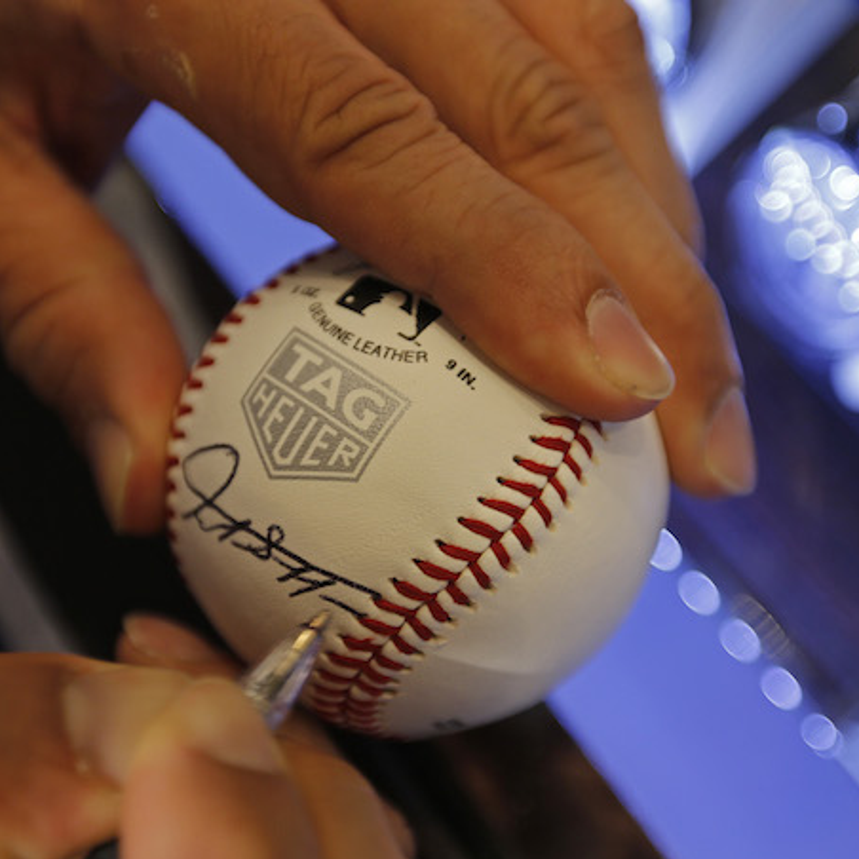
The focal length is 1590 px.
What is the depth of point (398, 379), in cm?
22.7
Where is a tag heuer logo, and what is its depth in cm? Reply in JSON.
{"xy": [318, 413], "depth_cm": 22.8}
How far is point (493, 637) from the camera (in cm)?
23.2
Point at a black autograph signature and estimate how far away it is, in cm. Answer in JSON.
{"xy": [259, 542], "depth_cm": 23.1}
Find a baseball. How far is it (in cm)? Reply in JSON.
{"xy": [400, 504], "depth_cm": 22.4}
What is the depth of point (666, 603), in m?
0.307
